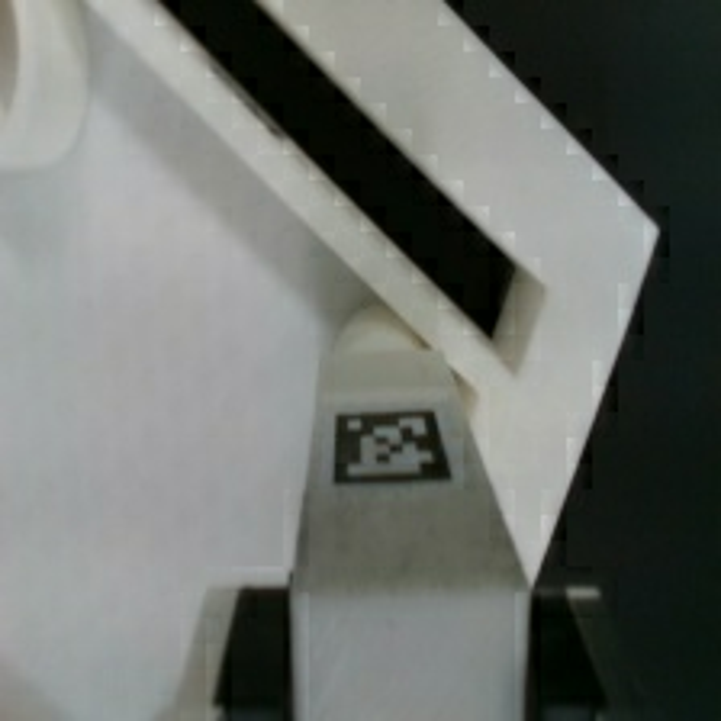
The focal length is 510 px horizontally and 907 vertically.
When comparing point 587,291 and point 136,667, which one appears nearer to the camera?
point 587,291

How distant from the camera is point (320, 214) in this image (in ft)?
0.402

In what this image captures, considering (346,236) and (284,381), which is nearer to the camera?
(346,236)

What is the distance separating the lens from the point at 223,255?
15.0 cm

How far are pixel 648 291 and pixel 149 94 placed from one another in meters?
0.148

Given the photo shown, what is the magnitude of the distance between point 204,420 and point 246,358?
0.68 inches

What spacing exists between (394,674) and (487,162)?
0.258 ft

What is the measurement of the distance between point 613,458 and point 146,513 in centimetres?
14.5

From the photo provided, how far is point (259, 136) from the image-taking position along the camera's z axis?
0.396ft

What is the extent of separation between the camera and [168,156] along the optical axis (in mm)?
147

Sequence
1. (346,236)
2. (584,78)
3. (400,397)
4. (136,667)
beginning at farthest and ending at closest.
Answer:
(136,667), (584,78), (346,236), (400,397)

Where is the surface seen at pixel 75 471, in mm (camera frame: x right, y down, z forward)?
(-90, 20, 159)

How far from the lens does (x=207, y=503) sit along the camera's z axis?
0.522 ft

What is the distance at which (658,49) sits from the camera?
0.469ft

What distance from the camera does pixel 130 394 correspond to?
0.511 ft

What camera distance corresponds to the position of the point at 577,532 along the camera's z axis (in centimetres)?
15.9

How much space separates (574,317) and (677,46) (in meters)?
0.059

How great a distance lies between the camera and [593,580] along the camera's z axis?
16.1 cm

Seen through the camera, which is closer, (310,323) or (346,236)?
(346,236)

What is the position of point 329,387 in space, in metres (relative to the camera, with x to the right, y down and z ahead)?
(-0.007, 0.004, 0.102)

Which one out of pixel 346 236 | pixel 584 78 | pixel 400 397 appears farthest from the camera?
pixel 584 78

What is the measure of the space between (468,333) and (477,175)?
0.071ft

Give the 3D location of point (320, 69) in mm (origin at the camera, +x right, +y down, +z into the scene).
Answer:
(-13, -46, 145)
